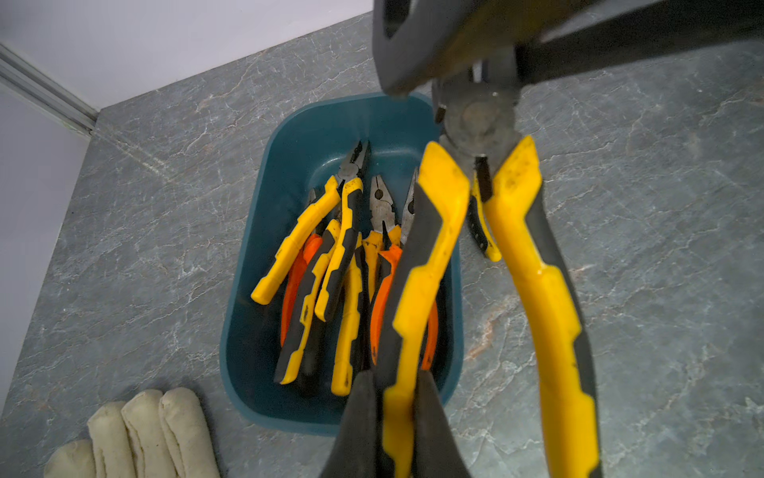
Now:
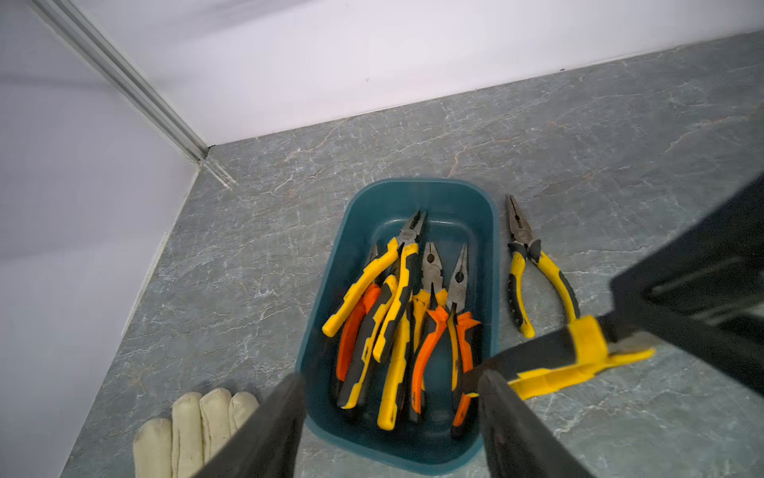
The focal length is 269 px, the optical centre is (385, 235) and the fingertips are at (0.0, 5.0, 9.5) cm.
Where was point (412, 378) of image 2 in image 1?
[370, 331]
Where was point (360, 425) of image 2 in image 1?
[317, 397]
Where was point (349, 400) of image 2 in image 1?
[288, 372]
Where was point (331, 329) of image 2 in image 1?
[263, 294]
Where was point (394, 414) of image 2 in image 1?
[350, 376]
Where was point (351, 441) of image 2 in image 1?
[302, 419]
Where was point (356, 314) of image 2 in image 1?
[297, 273]
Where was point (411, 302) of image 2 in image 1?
[360, 247]
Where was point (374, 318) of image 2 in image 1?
[314, 272]
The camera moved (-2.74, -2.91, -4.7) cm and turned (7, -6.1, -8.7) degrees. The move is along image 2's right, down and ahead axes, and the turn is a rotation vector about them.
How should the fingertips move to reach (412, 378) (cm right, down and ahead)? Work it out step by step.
Same point in image 1: (370, 331)
Lens distortion: small
Without the rotation = (370, 331) rotated by (-7, 6.1, 8.7) degrees = (381, 368)
Parallax in x = 381 - 412 = -31 px
Pixels from centre = 381 - 385 = -4 px
Depth = (focal length · move right - pixels from centre · move ahead) / parallax = (269 · (-2.74) - (-4) · (-4.7)) / (-31) = (-737.06 - 18.8) / (-31) = -755.86 / (-31) = 24.4 cm
Right of the camera ≈ 2.4 cm
Down from the camera ≈ 12.2 cm
Offset = (right, down, depth) - fingertips = (2.4, 12.2, 24.4) - (0.0, 5.0, 9.5) = (2.4, 7.2, 14.9) cm
Between the fingers? no
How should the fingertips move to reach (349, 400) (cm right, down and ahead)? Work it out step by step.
Same point in image 1: (288, 372)
Lens distortion: small
Without the rotation = (288, 372) rotated by (-7, 6.1, 8.7) degrees = (291, 395)
Parallax in x = 291 - 349 = -58 px
Pixels from centre = 291 - 385 = -94 px
Depth = (focal length · move right - pixels from centre · move ahead) / parallax = (269 · (-2.74) - (-94) · (-4.7)) / (-58) = (-737.06 - 441.8) / (-58) = -1178.86 / (-58) = 20.3 cm
Right of the camera ≈ -2.7 cm
Down from the camera ≈ 11.7 cm
Offset = (right, down, depth) - fingertips = (-2.7, 11.7, 20.3) - (0.0, 5.0, 9.5) = (-2.7, 6.7, 10.8) cm
Between the fingers? no
